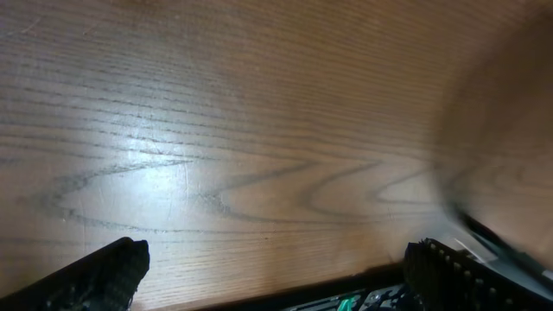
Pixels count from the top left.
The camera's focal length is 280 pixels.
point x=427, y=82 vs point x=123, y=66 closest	Point x=123, y=66
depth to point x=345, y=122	10.0 inches
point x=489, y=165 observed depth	16.0 inches
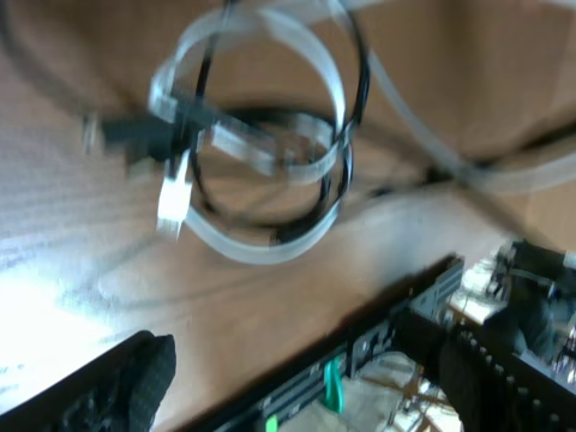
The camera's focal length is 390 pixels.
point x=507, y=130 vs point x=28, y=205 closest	Point x=28, y=205
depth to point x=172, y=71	10.1 inches
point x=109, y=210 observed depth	10.1 inches
